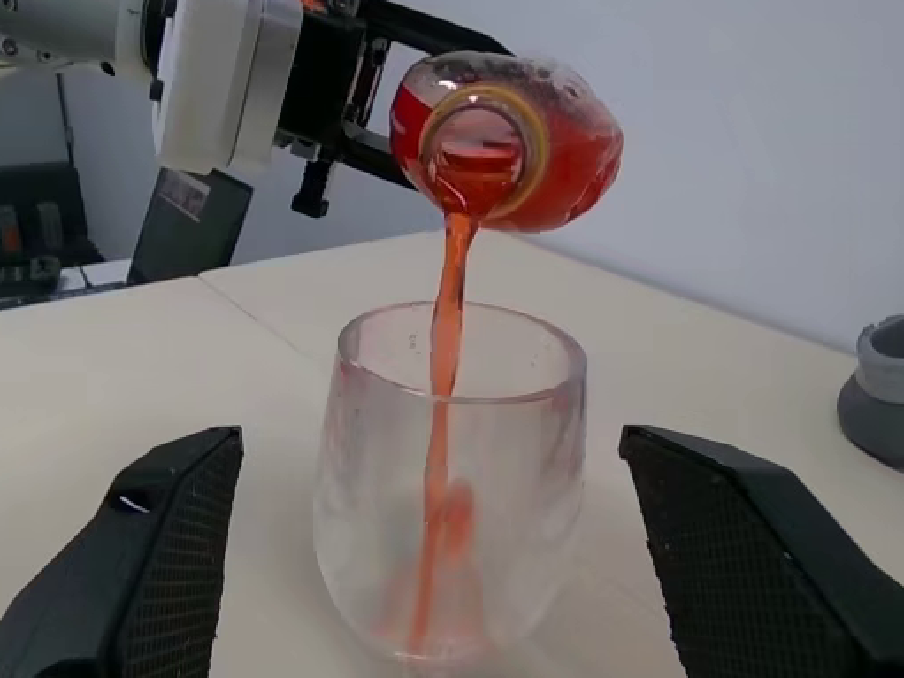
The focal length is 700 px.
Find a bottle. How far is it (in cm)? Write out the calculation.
Position in the image: (505, 140)
Edge pixels: (491, 227), (518, 57)
Apparent size = sqrt((518 - 491)**2 + (227 - 57)**2) = 172 px
Actual size ~ 4.2 cm
Depth = focal length * actual size / apparent size = 700 * 4.2 / 172 = 17.1 cm
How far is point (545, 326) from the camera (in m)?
0.168
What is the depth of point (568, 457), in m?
0.166
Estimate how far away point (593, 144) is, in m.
0.173
